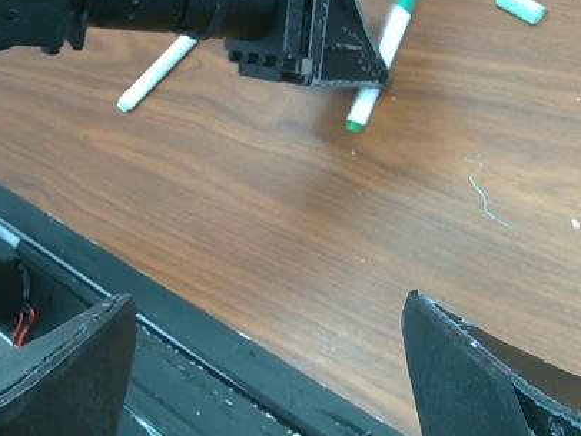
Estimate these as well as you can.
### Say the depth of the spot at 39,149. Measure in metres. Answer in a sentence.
The distance from the camera to the spot at 39,149 is 0.559 metres.

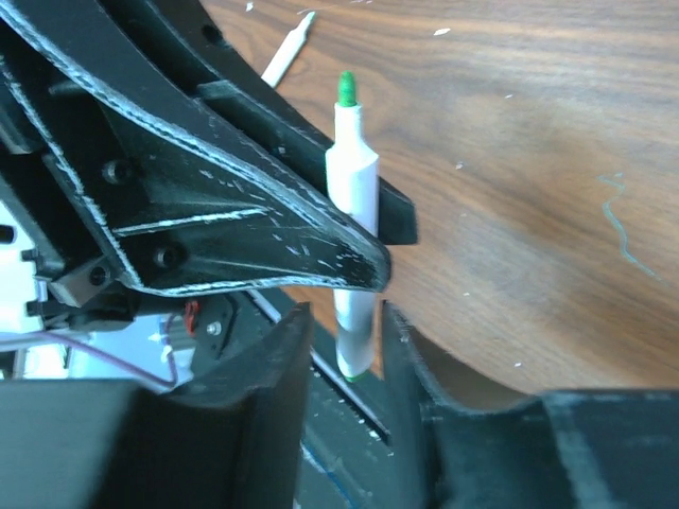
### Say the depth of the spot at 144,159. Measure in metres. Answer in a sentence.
The distance from the camera to the spot at 144,159 is 0.112 metres.

